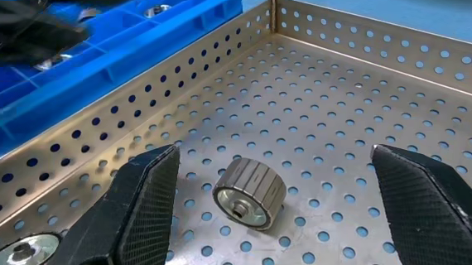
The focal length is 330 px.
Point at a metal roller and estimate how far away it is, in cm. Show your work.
Pixel: (250, 190)
Edge pixels: (220, 178), (280, 208)
Size in pixels = √((280 - 220)² + (208 - 178)²) = 67 px
Actual size ≈ 3.6 cm
Distance from the camera = focal length · actual size / size in pixels = 330 · 3.6 / 67 = 17.7 cm
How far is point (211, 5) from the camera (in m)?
0.278
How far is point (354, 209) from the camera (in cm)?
19.2
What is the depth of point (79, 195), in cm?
21.6
